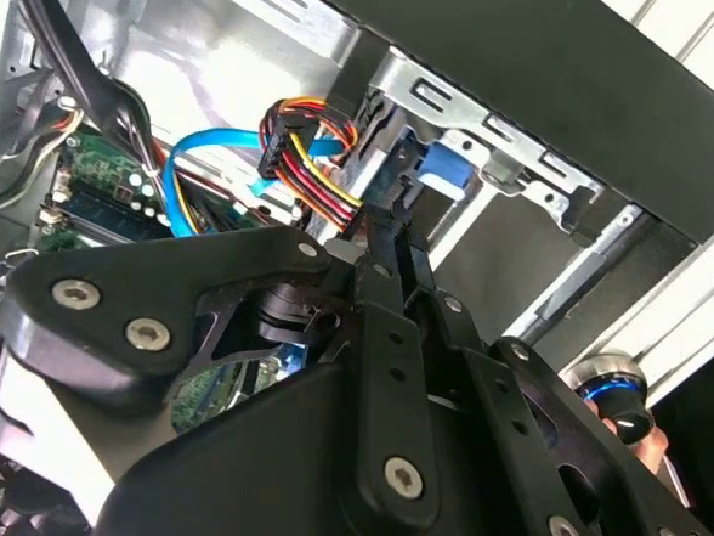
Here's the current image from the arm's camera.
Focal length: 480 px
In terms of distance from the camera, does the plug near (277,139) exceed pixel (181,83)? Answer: no
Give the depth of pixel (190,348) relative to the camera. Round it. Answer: 0.07 m
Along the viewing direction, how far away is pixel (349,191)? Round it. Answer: 0.18 m
